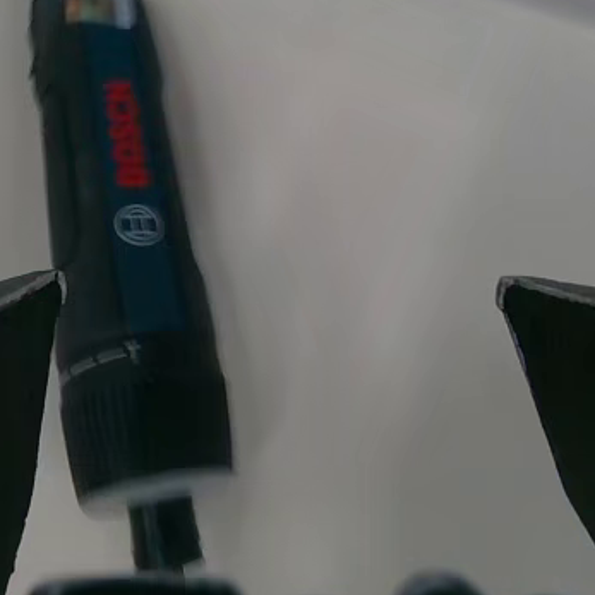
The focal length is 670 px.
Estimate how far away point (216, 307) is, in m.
0.177
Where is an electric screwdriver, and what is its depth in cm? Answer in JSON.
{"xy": [139, 371], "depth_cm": 13.7}
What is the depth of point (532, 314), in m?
0.092
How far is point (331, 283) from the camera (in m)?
0.180
